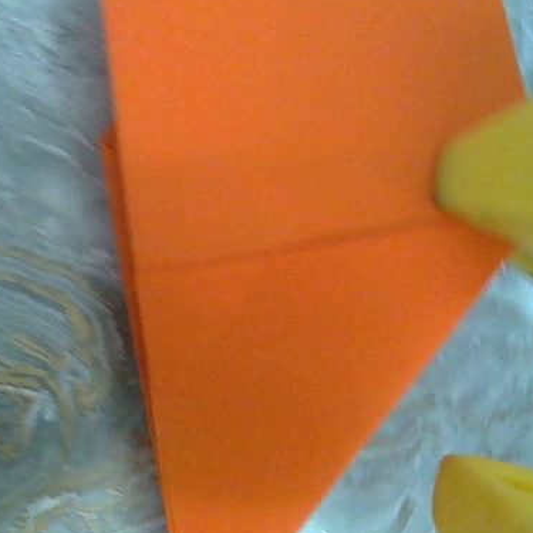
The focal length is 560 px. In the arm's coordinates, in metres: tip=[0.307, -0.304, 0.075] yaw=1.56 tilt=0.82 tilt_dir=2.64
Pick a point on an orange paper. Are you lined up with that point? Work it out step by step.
Orange paper: at (296, 77)
Going straight down, the gripper lands at: (97, 468)
Offset right in the picture ≈ 0.029 m
Offset up in the picture ≈ 0.091 m
Picture right, in the arm's axes = (cos(yaw), sin(yaw)) = (cos(1.56), sin(1.56)) = (0.011, 1.000)
Picture up, in the arm's axes = (-sin(yaw), cos(yaw)) = (-1.000, 0.011)
Move = offset right × picture right + offset up × picture up = 0.029 × (0.011, 1.000) + 0.091 × (-1.000, 0.011) = (-0.091, 0.030) m
New position = tip + move = (0.307, -0.304) + (-0.091, 0.030) = (0.216, -0.274) m
Length of the move = √((-0.091)² + 0.030²) = 0.096 m
Lined up (within 0.02 m)? 0.096 ≥ 0.02, so no
